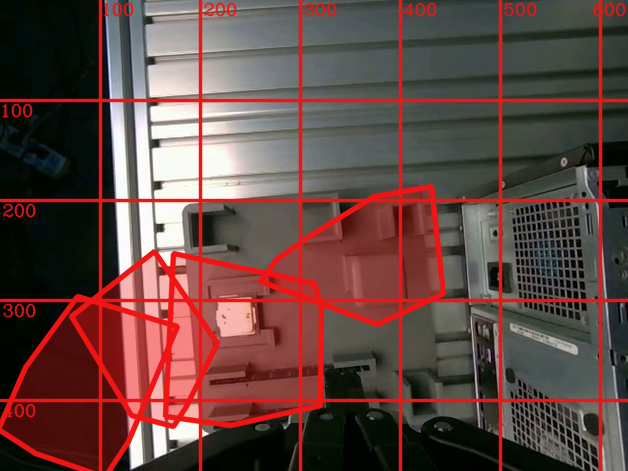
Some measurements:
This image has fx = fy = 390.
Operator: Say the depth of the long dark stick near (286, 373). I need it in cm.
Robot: 33.6
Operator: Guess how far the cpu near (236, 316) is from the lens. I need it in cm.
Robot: 33.7
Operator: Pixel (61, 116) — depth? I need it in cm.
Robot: 120.5
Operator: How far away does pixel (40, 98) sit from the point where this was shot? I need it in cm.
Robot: 120.8
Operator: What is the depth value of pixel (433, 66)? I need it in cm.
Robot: 36.5
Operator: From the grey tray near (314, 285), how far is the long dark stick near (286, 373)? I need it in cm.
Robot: 8.0
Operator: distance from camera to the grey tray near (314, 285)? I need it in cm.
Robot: 35.1
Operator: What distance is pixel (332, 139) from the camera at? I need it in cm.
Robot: 36.3
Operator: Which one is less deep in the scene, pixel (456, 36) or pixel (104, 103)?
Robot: pixel (456, 36)
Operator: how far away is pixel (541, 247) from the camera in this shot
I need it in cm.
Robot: 26.0
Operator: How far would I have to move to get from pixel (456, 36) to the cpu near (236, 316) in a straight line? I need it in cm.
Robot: 33.0
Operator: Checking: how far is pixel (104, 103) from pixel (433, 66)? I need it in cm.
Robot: 116.8
